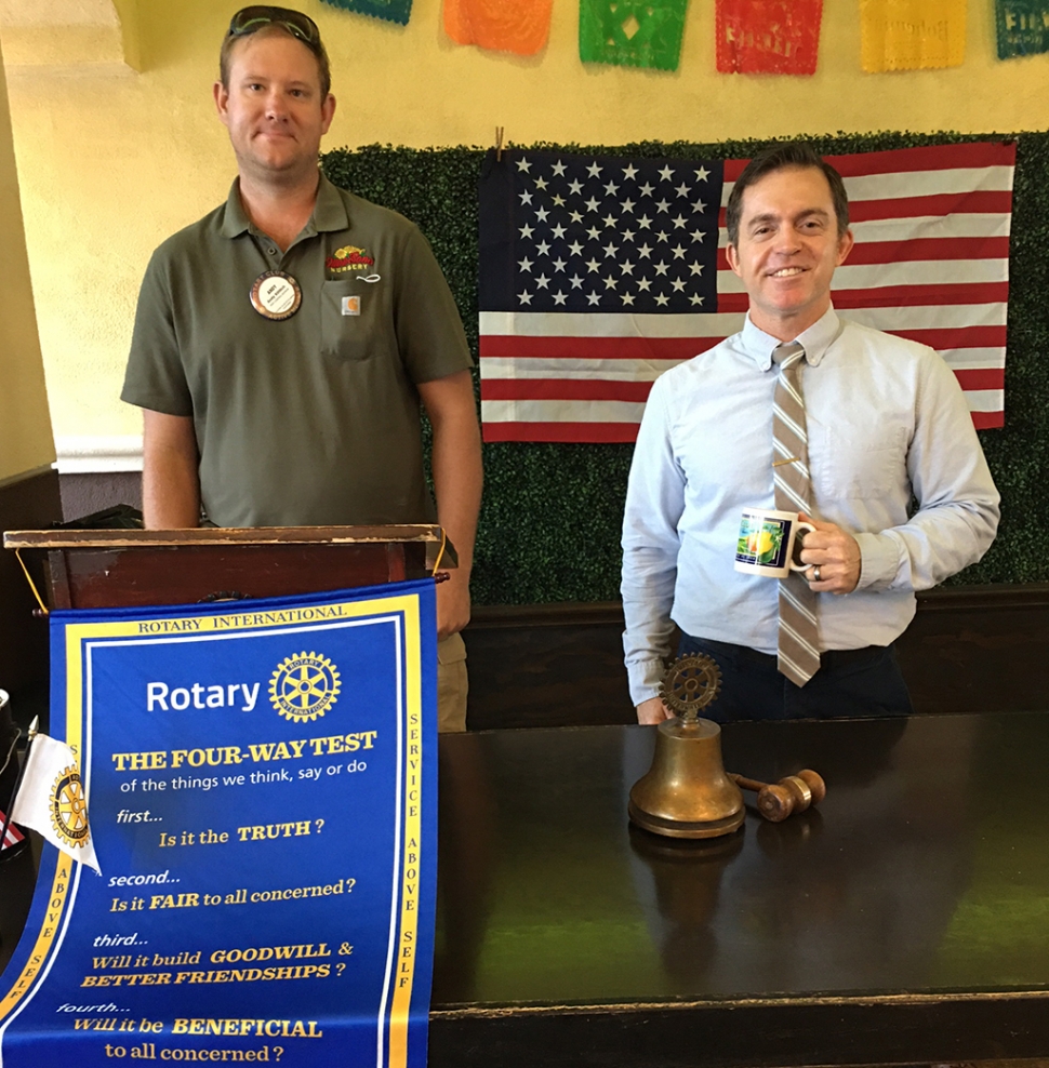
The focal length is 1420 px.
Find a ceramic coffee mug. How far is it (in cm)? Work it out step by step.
Pixel: (769, 543)
Endpoints: (752, 574), (785, 511)
Span in the image = sqrt((785 - 752)^2 + (574 - 511)^2) = 71 px
Actual span ≈ 11.2 cm
Distance from the camera = focal length * actual span / span in the image = 1420 * 11.2 / 71 = 224.0 cm
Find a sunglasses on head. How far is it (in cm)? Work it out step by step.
Pixel: (276, 18)
Endpoints: (233, 17), (319, 30)
Span in the image = sqrt((319 - 233)^2 + (30 - 17)^2) = 87 px
Actual span ≈ 15.5 cm
Distance from the camera = focal length * actual span / span in the image = 1420 * 15.5 / 87 = 253.0 cm
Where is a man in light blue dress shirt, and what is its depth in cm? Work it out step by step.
Pixel: (855, 465)
Endpoints: (778, 716), (821, 162)
Span in the image = sqrt((821 - 778)^2 + (716 - 162)^2) = 556 px
Actual span ≈ 96.2 cm
Distance from the camera = focal length * actual span / span in the image = 1420 * 96.2 / 556 = 245.7 cm
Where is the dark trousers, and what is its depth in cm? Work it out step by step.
Pixel: (810, 699)
Endpoints: (678, 654), (905, 689)
Span in the image = sqrt((905 - 678)^2 + (689 - 654)^2) = 230 px
Actual span ≈ 40.1 cm
Distance from the camera = focal length * actual span / span in the image = 1420 * 40.1 / 230 = 247.6 cm
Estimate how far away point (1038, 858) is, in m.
1.856
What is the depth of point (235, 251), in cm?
258.9
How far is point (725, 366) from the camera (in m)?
2.526
